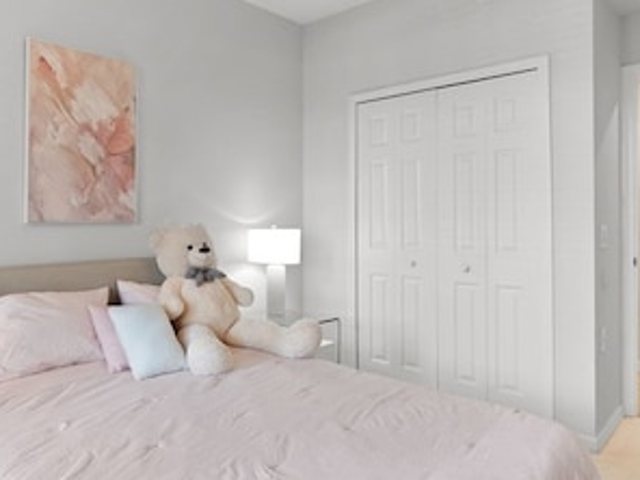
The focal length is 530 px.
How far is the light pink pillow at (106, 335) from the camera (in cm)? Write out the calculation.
Edge pixels: (99, 305), (118, 372)
Physical size: about 31.2 cm
Apparent size = sqrt((118 - 99)^2 + (372 - 305)^2) = 70 px
Distance from the camera = focal length * physical size / apparent size = 530 * 31.2 / 70 = 236.2 cm
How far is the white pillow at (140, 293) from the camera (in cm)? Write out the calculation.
Edge pixels: (117, 291), (160, 291)
Physical size: about 22.2 cm
Apparent size = 160 - 117 = 43 px
Distance from the camera = focal length * physical size / apparent size = 530 * 22.2 / 43 = 273.6 cm
